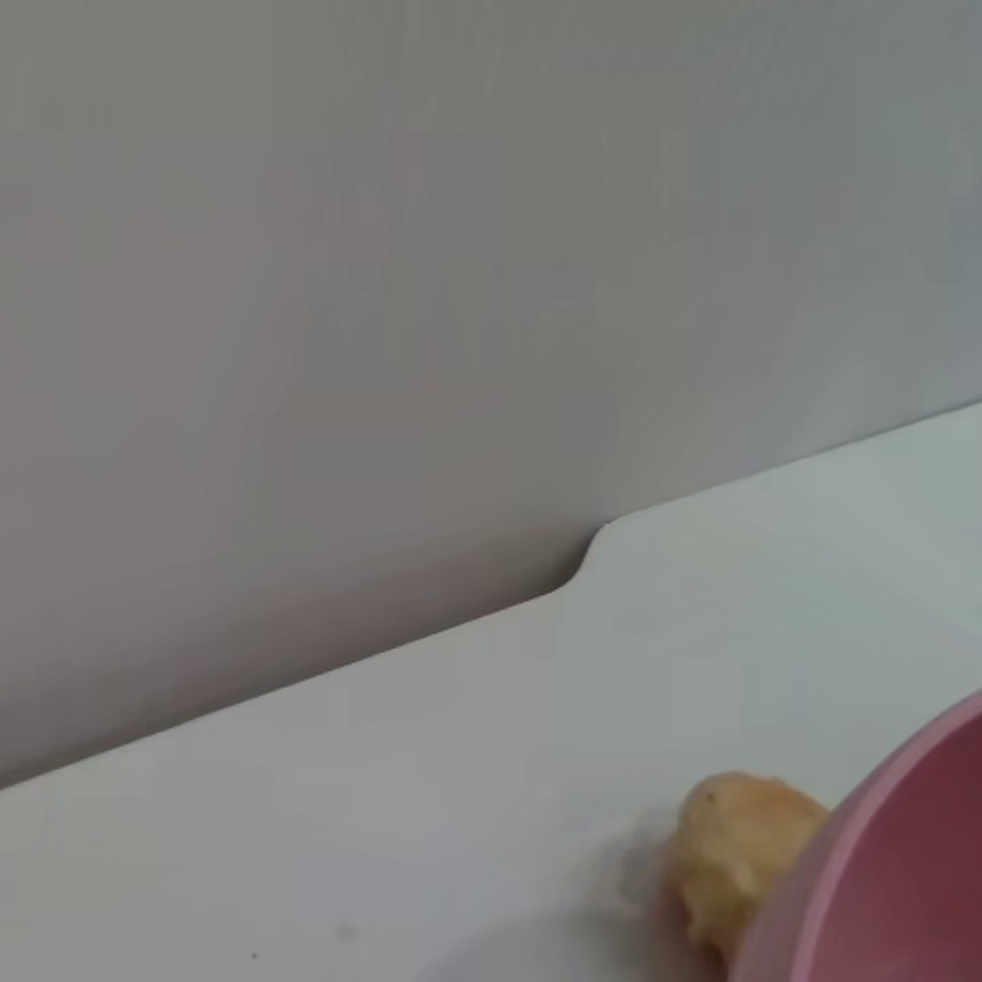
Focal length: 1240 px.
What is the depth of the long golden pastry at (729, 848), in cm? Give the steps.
Real size ≈ 4.6 cm
Edges: (685, 915), (776, 778)
Size in the image = √((776 − 685)² + (915 − 778)²) = 164 px
Distance = focal length × real size ÷ size in the image = 1240 × 4.6 ÷ 164 = 34.8 cm
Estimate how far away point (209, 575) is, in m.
0.377
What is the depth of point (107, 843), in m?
0.333
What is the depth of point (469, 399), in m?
0.402
